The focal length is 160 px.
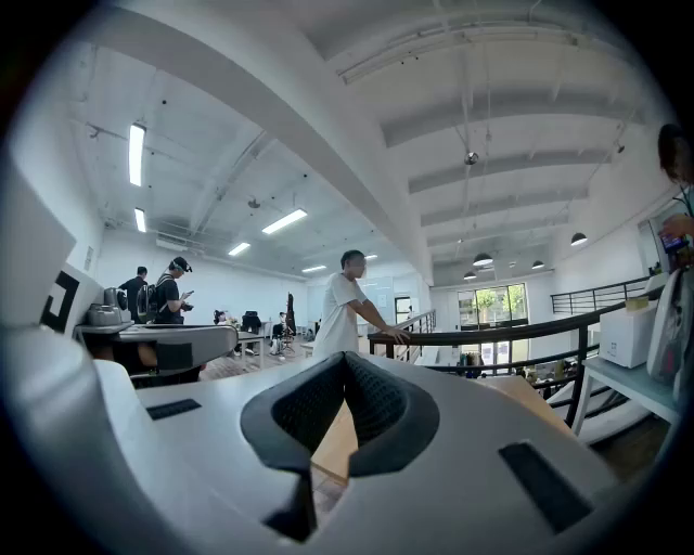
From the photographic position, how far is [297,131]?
684 mm

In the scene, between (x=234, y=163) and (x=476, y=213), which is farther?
(x=476, y=213)

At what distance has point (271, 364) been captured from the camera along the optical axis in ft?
9.790

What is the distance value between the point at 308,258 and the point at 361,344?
5.257m

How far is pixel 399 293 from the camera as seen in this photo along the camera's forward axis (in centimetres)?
534.8

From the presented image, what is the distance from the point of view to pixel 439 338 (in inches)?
34.72

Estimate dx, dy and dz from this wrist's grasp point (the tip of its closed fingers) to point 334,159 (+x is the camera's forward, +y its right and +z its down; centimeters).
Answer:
(79.9, -7.4, -77.8)

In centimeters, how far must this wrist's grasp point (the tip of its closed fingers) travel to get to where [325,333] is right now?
103.9

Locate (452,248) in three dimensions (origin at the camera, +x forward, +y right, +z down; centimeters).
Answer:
(499.7, 360.8, -88.3)

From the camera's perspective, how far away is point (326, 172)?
1.004 m

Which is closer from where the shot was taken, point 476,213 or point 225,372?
point 225,372

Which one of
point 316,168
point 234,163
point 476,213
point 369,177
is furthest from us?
point 476,213

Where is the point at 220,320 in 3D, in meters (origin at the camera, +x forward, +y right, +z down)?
(3.891, -3.619, 1.312)

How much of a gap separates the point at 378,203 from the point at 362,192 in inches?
8.65

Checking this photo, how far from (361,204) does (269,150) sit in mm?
1939

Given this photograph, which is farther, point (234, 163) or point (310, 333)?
point (310, 333)

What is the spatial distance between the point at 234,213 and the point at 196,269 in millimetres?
2429

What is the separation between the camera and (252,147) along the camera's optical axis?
1.725 metres

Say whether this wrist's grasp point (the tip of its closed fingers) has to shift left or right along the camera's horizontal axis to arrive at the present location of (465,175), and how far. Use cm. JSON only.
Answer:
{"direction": "right", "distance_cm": 219.2}

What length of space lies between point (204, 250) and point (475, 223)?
790.1cm

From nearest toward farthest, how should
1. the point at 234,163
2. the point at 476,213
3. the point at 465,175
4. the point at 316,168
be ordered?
the point at 316,168 → the point at 234,163 → the point at 465,175 → the point at 476,213

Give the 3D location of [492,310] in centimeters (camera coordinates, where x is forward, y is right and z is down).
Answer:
(437.2, 491.0, 122.0)

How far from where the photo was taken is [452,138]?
5.763ft

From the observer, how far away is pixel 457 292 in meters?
5.202

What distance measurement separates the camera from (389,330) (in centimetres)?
106.5

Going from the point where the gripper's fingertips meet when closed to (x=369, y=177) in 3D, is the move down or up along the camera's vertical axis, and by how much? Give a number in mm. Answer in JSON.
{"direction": "up", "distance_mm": 893}

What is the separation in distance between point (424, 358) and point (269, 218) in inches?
185.69
